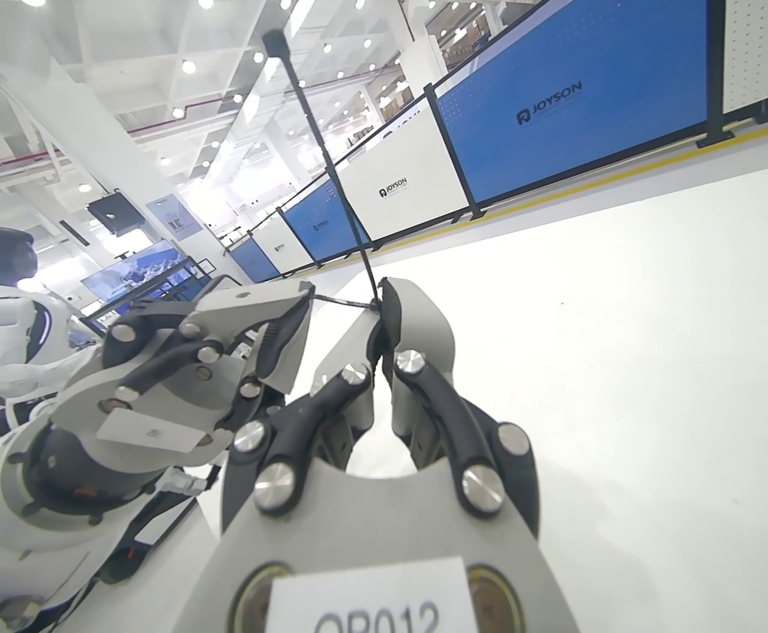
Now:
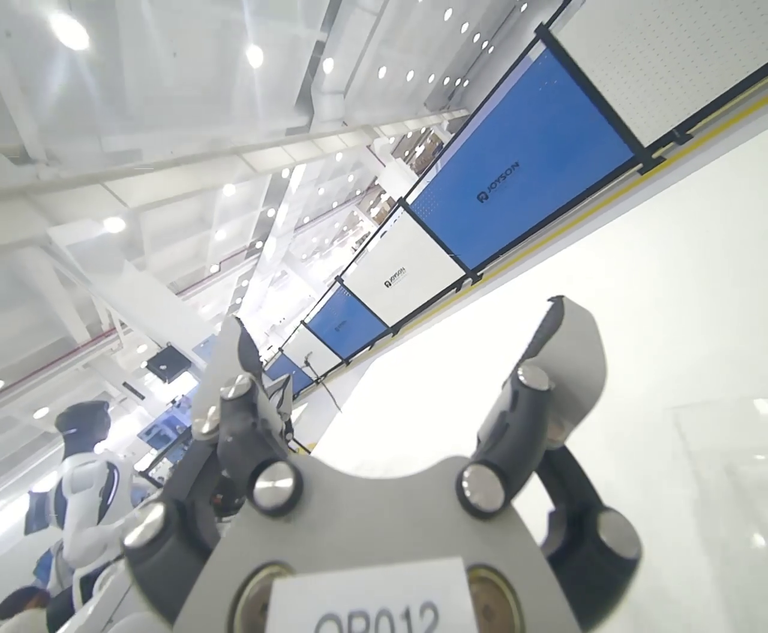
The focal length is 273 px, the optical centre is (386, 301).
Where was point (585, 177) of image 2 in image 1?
[641, 130]
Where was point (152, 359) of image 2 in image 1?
[97, 204]
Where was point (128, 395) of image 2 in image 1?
[69, 237]
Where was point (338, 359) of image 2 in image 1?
[310, 260]
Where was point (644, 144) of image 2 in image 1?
[725, 108]
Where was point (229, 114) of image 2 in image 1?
out of view
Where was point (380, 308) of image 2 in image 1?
[367, 218]
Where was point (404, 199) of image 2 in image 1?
[432, 89]
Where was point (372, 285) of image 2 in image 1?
[363, 190]
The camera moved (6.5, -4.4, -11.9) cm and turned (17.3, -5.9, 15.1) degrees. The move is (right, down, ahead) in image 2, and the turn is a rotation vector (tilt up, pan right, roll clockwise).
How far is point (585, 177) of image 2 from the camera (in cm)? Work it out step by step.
In image 1: (641, 130)
Lens distortion: small
Corrected for the turn = (641, 130) rotated by (-17.3, 5.9, -15.1) degrees = (609, 163)
Disparity in x = 609 - 585 = 24 px
Pixels from centre = 609 - 386 = 223 px
Depth = (focal length * move right - pixels from centre * move ahead) / disparity = (273 * 6.5 - 223 * (-11.9)) / 24 = (1774.5 - (-2653.7)) / 24 = 4428.2 / 24 = 184.5 cm
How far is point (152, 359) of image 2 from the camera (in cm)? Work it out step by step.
In image 1: (97, 204)
Lens distortion: too large to triangulate
Estimated depth ~ 467.5 cm
